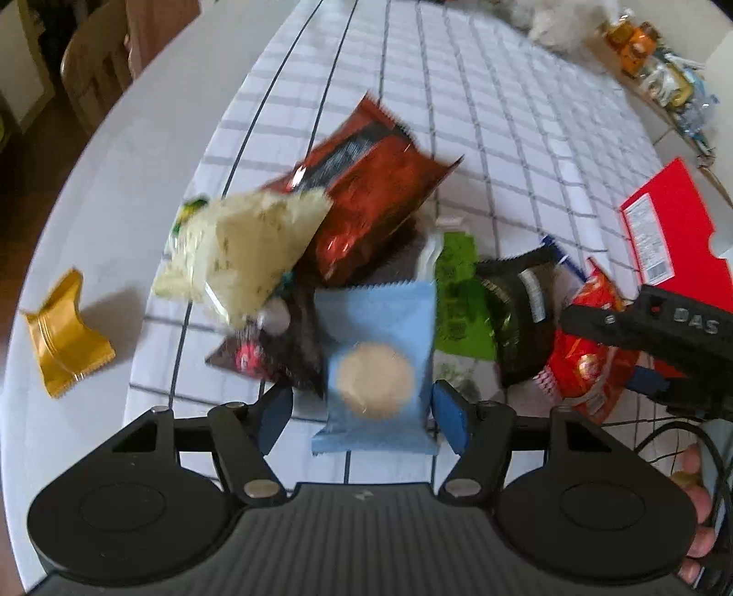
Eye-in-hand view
Could you work out the distance between the dark red foil bag at [366, 196] and the light blue biscuit packet at [376, 361] (inches)? Leave out the unit.
3.2
The checked tablecloth at [458, 92] vs the light blue biscuit packet at [376, 361], which is nearer the lens?
light blue biscuit packet
Measure the straight-line distance from the checked tablecloth at [458, 92] to the spot at [549, 294]. Measure in inches. Leave out the unit.
9.9
What's the camera's distance to the spot at [644, 269] (inches)? Leave out the unit.
10.4
